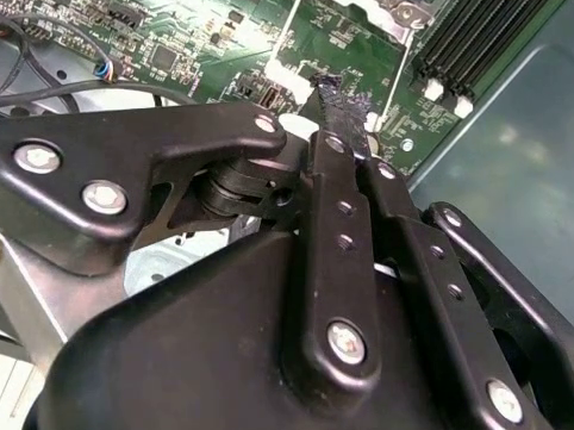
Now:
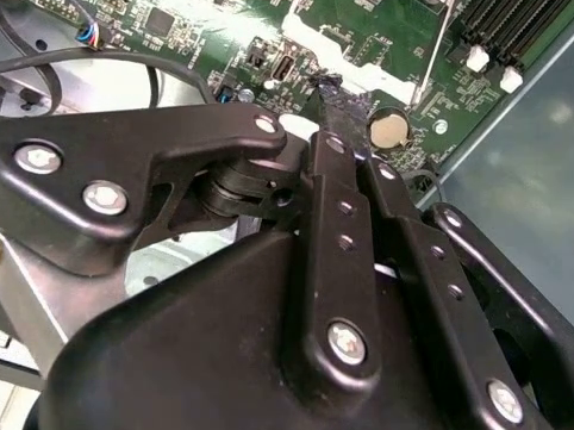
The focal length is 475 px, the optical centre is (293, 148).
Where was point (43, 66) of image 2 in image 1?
[65, 95]
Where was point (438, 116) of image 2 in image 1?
[405, 135]
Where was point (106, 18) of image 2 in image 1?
[119, 54]
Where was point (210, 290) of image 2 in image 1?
on the gripper
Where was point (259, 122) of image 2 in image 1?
on the gripper
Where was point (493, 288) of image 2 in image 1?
on the gripper
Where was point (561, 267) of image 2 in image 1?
hidden
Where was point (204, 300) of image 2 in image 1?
on the gripper
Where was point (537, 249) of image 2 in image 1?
hidden
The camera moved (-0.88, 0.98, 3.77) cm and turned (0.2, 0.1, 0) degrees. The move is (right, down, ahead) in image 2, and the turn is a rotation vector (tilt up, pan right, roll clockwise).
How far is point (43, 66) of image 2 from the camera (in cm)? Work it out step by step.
Same point in image 1: (65, 95)
Lens distortion: small
Without the rotation = (65, 95) rotated by (-0.2, -0.1, 0) degrees = (64, 97)
Disparity in y = 97 - 66 = 31 px
Pixels from centre = 97 - 148 = -51 px
Depth = (focal length * move down - pixels from centre * move ahead) / disparity = (475 * 0.98 - (-51) * 3.77) / 31 = (465.5 - (-192.27)) / 31 = 657.77 / 31 = 21.2 cm
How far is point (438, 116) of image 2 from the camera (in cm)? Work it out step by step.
Same point in image 1: (405, 135)
Lens distortion: small
Without the rotation = (405, 135) rotated by (-0.2, -0.1, 0) degrees = (404, 137)
Disparity in x = 404 - 438 = -34 px
Pixels from centre = 404 - 293 = 111 px
Depth = (focal length * move right - pixels from centre * move ahead) / disparity = (475 * (-0.88) - 111 * 3.77) / (-34) = (-418 - 418.47) / (-34) = -836.47 / (-34) = 24.6 cm
